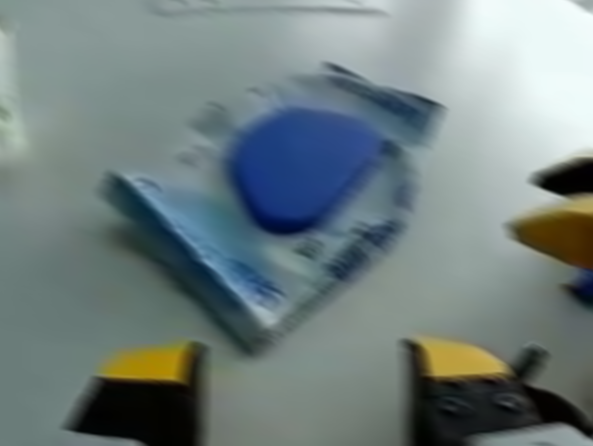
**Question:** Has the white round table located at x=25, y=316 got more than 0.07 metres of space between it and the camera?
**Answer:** Yes.

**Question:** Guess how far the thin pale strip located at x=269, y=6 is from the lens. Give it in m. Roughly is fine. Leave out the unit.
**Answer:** 0.41

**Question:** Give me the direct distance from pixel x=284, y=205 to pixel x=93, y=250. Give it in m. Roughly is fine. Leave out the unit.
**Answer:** 0.10

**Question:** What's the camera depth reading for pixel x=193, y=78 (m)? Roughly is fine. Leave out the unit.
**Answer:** 0.29

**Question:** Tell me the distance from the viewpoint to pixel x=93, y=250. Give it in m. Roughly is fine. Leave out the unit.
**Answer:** 0.18

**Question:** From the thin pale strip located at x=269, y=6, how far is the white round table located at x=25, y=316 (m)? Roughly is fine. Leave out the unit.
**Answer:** 0.40

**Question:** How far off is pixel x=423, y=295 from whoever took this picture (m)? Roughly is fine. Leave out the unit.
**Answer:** 0.20

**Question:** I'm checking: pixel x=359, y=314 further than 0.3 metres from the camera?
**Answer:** No.

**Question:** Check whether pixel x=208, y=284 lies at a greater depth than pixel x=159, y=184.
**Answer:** No.

